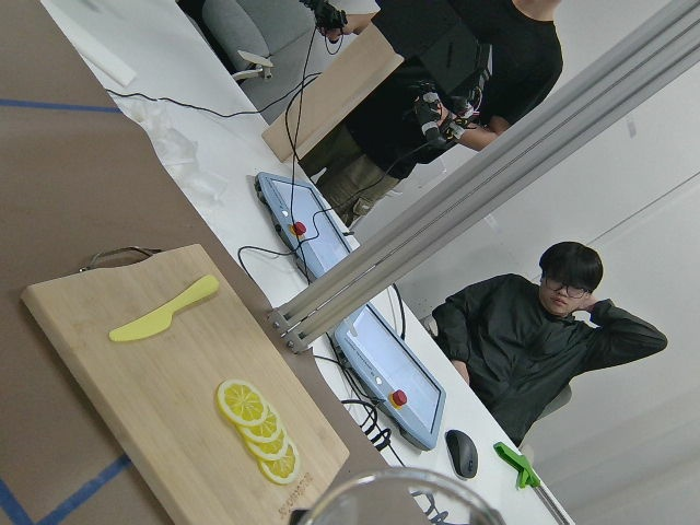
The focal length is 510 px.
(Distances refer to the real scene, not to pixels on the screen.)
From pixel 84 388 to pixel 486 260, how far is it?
89.29 inches

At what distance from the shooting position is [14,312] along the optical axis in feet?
1.414

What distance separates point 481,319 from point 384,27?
1.053 metres

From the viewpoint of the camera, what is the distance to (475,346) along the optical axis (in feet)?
5.753

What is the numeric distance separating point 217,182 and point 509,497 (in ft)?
3.108

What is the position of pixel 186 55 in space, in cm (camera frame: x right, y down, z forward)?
(-41.2, -51.4, 126.5)

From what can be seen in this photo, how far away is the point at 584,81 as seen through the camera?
1.673ft

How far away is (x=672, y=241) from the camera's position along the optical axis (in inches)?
87.24

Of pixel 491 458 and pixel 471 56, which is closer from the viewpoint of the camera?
pixel 471 56

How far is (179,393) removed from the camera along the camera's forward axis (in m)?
0.488

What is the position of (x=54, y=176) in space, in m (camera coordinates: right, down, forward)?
(-0.327, -0.093, 0.556)

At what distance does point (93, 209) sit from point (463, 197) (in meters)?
0.417

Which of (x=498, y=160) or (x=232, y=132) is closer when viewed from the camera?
(x=498, y=160)

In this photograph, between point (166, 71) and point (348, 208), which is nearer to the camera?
point (166, 71)

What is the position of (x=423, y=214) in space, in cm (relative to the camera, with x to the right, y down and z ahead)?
(8.5, -5.3, 59.0)

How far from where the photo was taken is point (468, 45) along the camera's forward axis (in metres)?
1.106

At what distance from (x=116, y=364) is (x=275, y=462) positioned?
18.6 cm

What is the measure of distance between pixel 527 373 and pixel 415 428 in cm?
88.4

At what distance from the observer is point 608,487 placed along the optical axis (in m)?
2.280

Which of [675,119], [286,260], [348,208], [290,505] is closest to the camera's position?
[290,505]

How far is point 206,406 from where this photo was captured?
1.652 ft

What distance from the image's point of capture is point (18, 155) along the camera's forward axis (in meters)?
0.534

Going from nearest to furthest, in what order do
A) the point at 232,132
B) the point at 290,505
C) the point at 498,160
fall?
the point at 290,505 → the point at 498,160 → the point at 232,132
